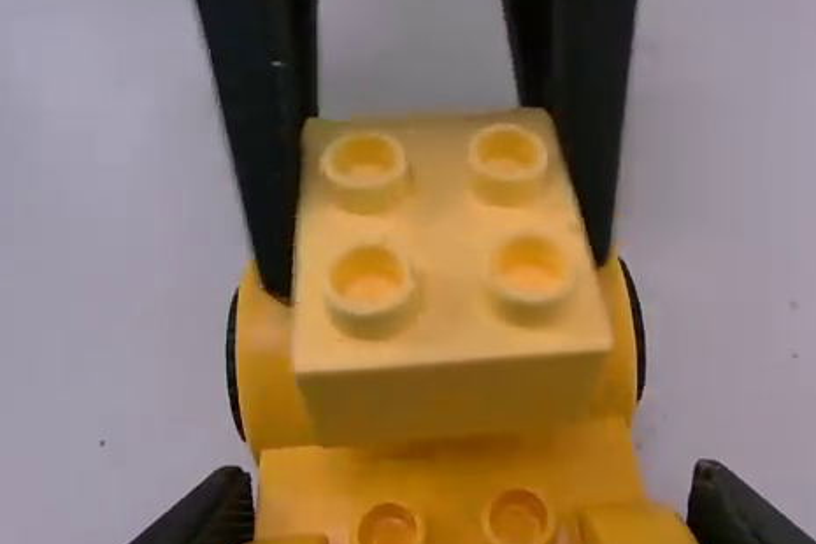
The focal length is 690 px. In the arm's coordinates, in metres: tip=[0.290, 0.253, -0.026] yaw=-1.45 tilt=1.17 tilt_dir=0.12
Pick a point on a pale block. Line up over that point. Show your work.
Pale block: pixel (450, 214)
Going straight down, the gripper lands at: (470, 506)
Offset right in the image: about -0.003 m
Offset up in the image: about 0.020 m
Image right, in the arm's axes = (cos(yaw), sin(yaw)) = (cos(-1.45), sin(-1.45)) = (0.121, -0.993)
Image up, in the arm's axes = (-sin(yaw), cos(yaw)) = (0.993, 0.121)
Move = offset right * image right + offset up * image up = -0.003 * (0.121, -0.993) + 0.020 * (0.993, 0.121) = (0.019, 0.005) m
Target = tip + move = (0.290, 0.253) + (0.019, 0.005) = (0.309, 0.258) m
Distance to move = sqrt(0.019^2 + 0.005^2) = 0.01965 m
Lined up to begin with (within 0.02 m)? 0.01965 < 0.02, so yes
